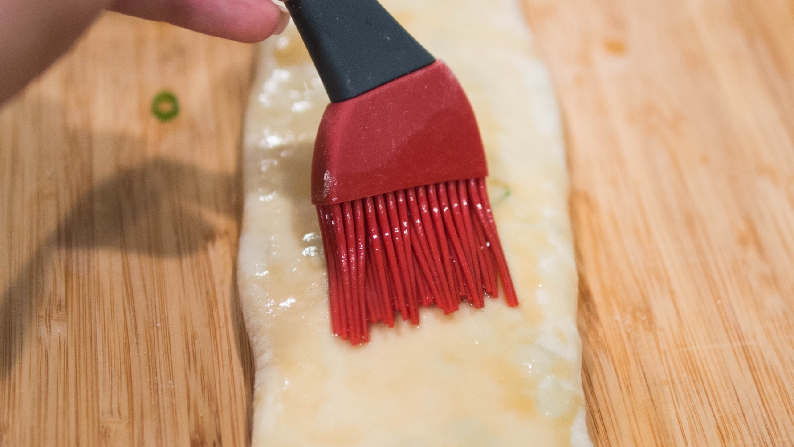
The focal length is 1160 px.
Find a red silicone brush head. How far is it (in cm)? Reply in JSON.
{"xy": [405, 204], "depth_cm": 27.4}
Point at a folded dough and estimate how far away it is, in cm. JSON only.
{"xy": [422, 420], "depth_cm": 26.0}
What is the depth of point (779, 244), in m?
0.32
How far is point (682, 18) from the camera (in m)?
0.36
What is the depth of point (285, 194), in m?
0.30
